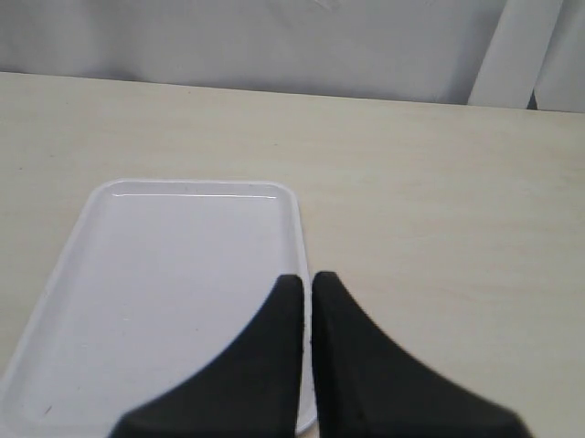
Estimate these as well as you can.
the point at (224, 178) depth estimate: 19.5 inches.
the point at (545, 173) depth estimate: 22.0 inches.
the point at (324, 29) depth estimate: 25.8 inches.
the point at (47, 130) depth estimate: 21.7 inches.
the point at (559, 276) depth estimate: 16.3 inches.
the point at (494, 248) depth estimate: 17.2 inches.
